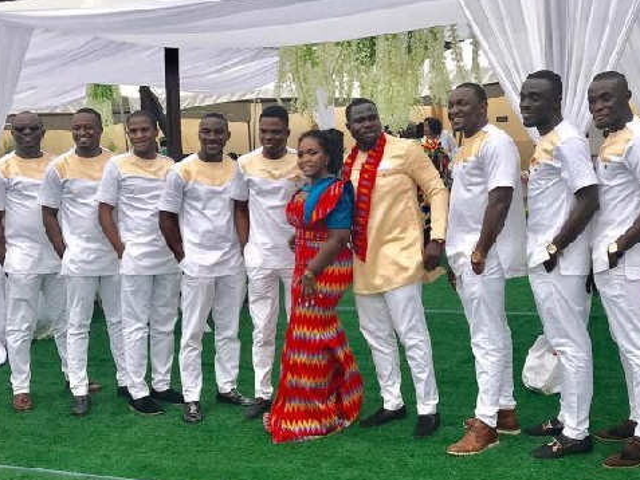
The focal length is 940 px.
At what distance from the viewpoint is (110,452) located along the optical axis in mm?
4972

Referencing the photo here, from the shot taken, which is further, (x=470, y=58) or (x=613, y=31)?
(x=470, y=58)

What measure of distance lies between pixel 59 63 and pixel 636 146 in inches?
254

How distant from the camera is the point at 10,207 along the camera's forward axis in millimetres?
5891

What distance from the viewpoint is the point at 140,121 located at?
18.2 ft

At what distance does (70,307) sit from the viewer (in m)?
5.81

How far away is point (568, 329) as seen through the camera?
4.39m

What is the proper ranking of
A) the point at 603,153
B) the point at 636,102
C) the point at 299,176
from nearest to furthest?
1. the point at 603,153
2. the point at 299,176
3. the point at 636,102

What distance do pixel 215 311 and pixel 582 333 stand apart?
2265 mm

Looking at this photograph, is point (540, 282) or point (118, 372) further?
point (118, 372)

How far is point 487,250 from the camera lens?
451 centimetres

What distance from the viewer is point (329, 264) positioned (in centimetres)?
494

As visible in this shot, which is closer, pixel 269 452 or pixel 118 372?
pixel 269 452

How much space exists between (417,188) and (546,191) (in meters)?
1.37

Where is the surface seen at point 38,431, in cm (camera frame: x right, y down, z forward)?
(-161, 109, 544)

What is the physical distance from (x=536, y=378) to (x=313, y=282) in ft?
5.37

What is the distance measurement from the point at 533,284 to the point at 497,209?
0.40 meters

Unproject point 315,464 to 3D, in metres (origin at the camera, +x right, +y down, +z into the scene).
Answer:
(-0.02, 1.09, 4.61)

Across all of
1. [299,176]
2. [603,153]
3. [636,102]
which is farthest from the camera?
[636,102]

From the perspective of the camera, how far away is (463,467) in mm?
4454

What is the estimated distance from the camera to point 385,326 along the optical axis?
202 inches

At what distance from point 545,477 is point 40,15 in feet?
14.7

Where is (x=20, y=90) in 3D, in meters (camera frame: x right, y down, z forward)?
(-3.36, -1.68, 10.64)
